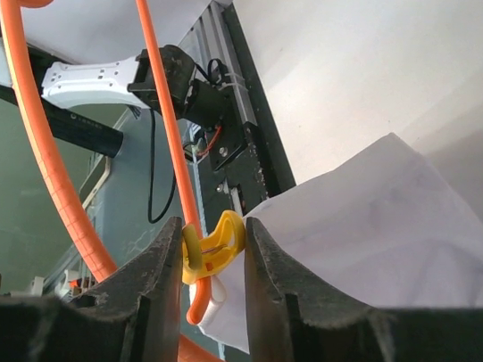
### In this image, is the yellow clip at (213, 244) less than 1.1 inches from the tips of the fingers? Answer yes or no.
Yes

